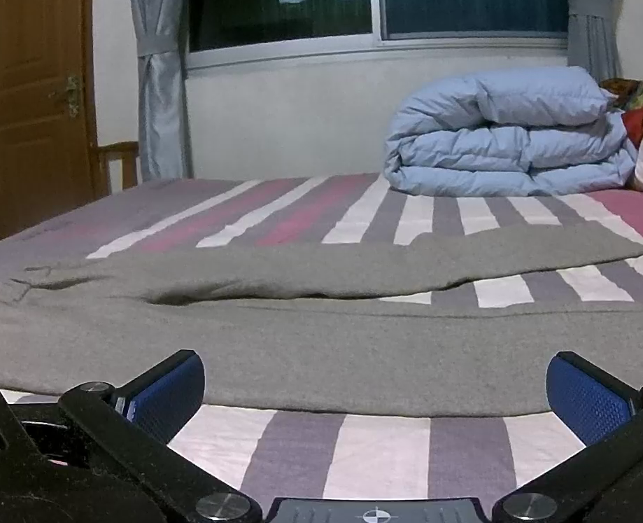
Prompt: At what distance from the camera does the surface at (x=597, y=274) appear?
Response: Its depth is about 53.1 centimetres.

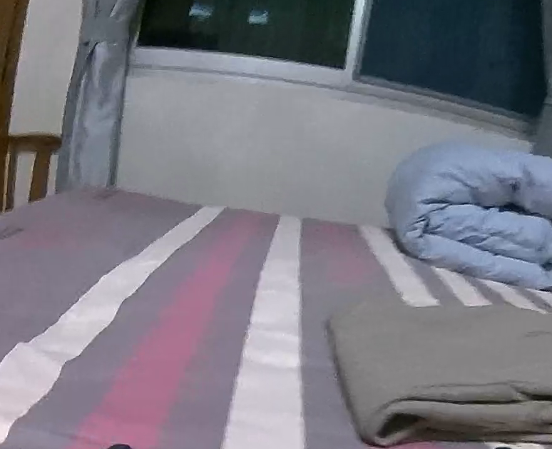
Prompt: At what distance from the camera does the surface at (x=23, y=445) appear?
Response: Its depth is about 30.0 centimetres.

